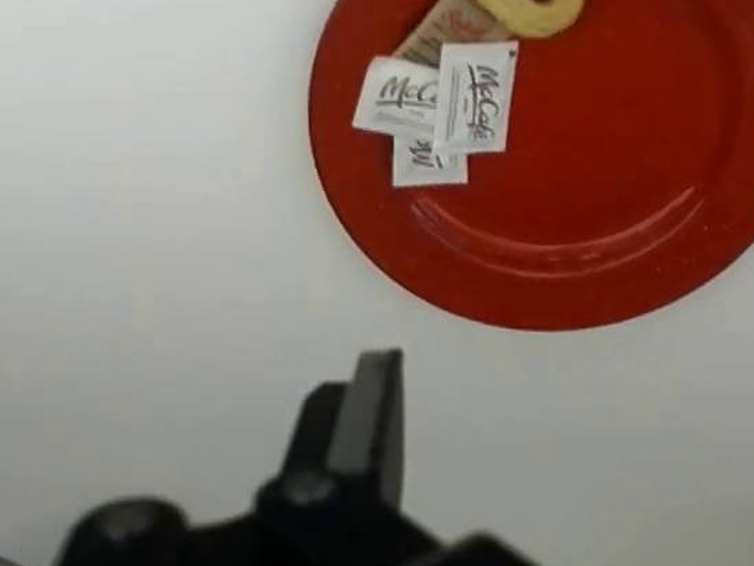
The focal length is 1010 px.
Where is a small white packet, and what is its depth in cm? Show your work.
Pixel: (480, 61)
Edge pixels: (472, 153), (479, 42)
Apparent span = √((479 - 472)² + (153 - 42)²) = 111 px
True span ≈ 6.2 cm
Depth = focal length × true span / apparent span = 1010 × 6.2 / 111 = 56.4 cm
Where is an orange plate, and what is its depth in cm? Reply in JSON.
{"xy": [639, 180], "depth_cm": 56.6}
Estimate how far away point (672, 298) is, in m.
0.59
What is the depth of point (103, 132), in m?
0.56
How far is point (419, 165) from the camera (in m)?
0.56
